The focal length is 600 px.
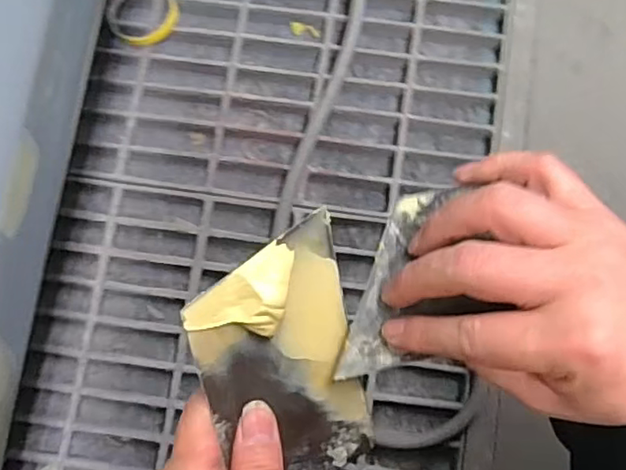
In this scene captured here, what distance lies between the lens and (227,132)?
0.736m

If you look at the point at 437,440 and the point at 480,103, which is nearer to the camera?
the point at 437,440

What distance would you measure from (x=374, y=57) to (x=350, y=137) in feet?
0.358

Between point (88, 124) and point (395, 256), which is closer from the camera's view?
point (395, 256)

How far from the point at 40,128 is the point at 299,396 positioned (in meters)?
0.213

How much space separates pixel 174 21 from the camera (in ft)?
2.481

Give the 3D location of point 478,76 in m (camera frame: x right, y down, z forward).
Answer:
(0.205, -0.195, 0.730)

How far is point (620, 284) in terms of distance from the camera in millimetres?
210

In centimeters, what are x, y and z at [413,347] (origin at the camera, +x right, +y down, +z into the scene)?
(4.2, 4.7, 24.6)

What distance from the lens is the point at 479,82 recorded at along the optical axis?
0.730m

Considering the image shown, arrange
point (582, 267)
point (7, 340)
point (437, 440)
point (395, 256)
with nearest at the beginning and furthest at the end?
point (582, 267)
point (395, 256)
point (7, 340)
point (437, 440)

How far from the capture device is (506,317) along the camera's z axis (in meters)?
0.219

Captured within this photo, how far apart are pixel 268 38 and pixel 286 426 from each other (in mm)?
579

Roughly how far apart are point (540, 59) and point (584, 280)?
0.576 meters

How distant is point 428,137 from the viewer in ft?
2.362

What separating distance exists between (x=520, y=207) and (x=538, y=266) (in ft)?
0.082

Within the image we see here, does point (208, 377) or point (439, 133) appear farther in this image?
point (439, 133)

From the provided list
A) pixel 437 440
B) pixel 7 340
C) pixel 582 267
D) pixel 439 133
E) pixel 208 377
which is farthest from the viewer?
pixel 439 133

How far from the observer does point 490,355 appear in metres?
0.219

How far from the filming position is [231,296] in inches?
9.47

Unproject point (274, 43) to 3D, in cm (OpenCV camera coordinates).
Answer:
(-4.6, -23.4, 74.9)

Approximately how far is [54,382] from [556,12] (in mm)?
740

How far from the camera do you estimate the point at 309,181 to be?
0.723 metres
